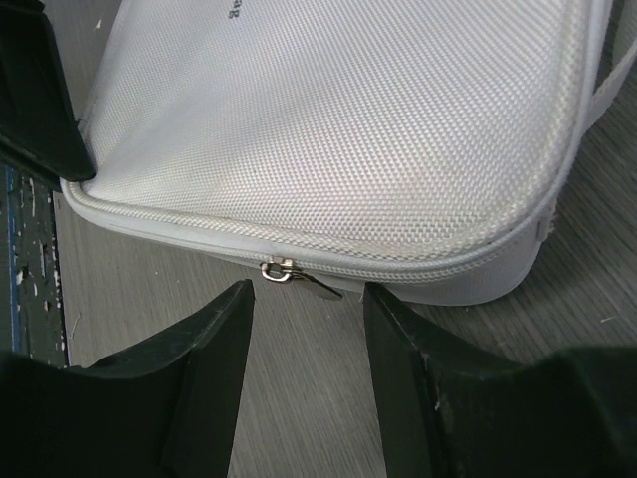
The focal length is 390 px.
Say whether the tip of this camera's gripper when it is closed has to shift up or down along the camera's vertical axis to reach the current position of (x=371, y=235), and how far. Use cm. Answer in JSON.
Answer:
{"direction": "up", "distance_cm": 2.0}

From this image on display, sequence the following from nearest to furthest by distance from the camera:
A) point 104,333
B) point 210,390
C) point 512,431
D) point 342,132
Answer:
point 512,431 < point 210,390 < point 342,132 < point 104,333

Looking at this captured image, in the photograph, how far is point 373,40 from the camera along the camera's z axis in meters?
0.125

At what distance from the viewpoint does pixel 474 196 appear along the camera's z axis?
0.100 m

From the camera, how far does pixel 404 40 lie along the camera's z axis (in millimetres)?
120

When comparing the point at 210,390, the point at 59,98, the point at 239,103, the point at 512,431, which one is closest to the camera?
the point at 512,431

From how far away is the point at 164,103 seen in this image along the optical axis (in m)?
0.175

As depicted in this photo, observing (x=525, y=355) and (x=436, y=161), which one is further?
(x=525, y=355)

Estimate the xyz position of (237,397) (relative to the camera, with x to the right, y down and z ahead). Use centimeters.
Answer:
(-2.3, 4.8, 12.1)

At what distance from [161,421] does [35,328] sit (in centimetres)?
34.9

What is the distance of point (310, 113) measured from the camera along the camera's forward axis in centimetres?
12.9

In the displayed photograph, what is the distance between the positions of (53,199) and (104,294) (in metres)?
0.138

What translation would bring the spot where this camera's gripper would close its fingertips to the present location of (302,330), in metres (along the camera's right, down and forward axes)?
(-0.004, 0.029, 0.065)

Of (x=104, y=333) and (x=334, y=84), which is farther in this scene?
(x=104, y=333)

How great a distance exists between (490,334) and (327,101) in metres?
0.121

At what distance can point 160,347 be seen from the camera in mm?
84

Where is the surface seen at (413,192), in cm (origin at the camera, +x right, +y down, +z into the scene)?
(2.7, -1.4, 10.7)

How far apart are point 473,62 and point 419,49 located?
0.058 feet

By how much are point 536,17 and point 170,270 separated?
24.6 centimetres

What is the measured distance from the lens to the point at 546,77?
98mm

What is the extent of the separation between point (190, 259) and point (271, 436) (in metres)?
0.126

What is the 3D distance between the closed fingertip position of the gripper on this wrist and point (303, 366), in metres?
0.076

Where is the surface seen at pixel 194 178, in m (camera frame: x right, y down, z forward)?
(-0.044, -0.024, 0.147)

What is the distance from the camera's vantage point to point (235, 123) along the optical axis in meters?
0.145

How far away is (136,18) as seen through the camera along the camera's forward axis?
19.5 centimetres

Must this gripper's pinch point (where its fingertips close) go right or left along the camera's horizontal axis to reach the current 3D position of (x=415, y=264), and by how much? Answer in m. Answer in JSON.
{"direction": "right", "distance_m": 0.029}

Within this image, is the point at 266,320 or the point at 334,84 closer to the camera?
the point at 334,84
